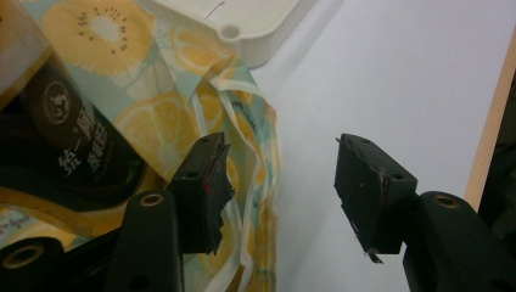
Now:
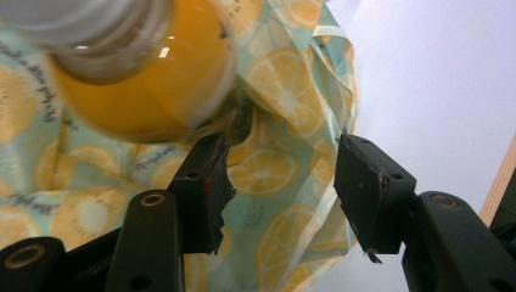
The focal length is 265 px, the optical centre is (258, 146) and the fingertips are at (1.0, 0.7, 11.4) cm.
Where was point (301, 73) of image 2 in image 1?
[184, 124]
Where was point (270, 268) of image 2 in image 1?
out of view
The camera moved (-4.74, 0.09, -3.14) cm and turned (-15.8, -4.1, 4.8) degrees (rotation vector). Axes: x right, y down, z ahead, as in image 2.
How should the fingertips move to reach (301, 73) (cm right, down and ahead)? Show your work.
Match in image 1: (184, 124)
Lens distortion: small
Corrected for the turn = (184, 124) rotated by (15.8, 4.1, -4.8) degrees = (196, 54)
Shift in x = 196 − 301 = -105 px
Pixels from centre = 196 − 258 = -62 px
Depth = (focal length × move right − pixels from centre × move ahead) ÷ shift = (265 × (-4.74) − (-62) × (-3.14)) ÷ (-105) = (-1256.1 − 194.68) ÷ (-105) = -1450.78 ÷ (-105) = 13.8 cm
Right of the camera = (x − centre x) × depth ÷ focal length = (301 − 258) × 13.8 ÷ 265 = 2.2 cm
Down from the camera = (y − centre y) × depth ÷ focal length = (73 − 146) × 13.8 ÷ 265 = -3.8 cm
From the fingertips = (right, down, depth) − fingertips = (2.2, -3.8, 13.8) − (1.0, 0.7, 11.4) = (1.2, -4.5, 2.4) cm
If I closed now, would that point be between the fingertips? no
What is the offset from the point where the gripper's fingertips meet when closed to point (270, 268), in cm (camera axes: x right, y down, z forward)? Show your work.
Match in image 1: out of view, so can't triangulate
Depth by eye ≈ 12.5 cm
Right of the camera = (x − centre x) × depth ÷ focal length = (270 − 258) × 12.5 ÷ 265 = 0.6 cm
Down from the camera = (y − centre y) × depth ÷ focal length = (268 − 146) × 12.5 ÷ 265 = 5.8 cm
From the fingertips = (right, down, depth) − fingertips = (0.6, 5.8, 12.5) − (1.0, 0.7, 11.4) = (-0.4, 5.1, 1.1) cm
If I closed now, would that point be between the fingertips? no
